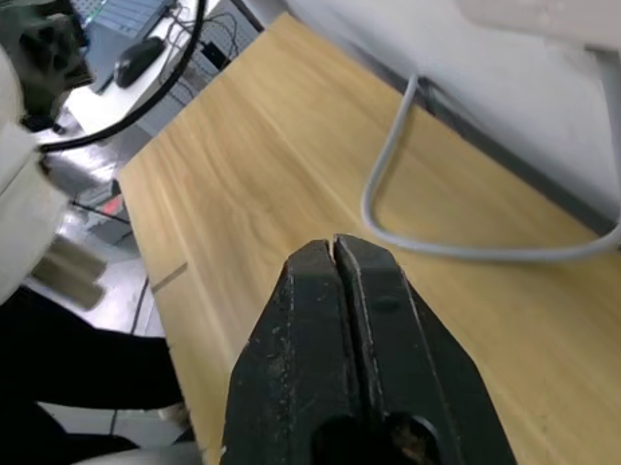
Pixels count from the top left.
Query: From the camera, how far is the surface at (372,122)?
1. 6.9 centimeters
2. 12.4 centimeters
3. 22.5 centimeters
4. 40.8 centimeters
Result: 4.
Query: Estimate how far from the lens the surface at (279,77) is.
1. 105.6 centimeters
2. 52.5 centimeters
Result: 2.
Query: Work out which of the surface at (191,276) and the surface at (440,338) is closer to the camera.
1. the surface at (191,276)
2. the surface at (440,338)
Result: 2.
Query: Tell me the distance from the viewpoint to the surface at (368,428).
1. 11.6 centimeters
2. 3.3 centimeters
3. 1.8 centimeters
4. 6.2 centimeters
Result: 4.
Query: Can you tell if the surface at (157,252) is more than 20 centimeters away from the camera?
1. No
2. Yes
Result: 2.
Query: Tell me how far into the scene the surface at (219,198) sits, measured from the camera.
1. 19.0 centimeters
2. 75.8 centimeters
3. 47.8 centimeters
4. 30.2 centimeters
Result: 3.
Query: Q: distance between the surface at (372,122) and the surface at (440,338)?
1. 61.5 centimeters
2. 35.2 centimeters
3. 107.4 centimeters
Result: 2.
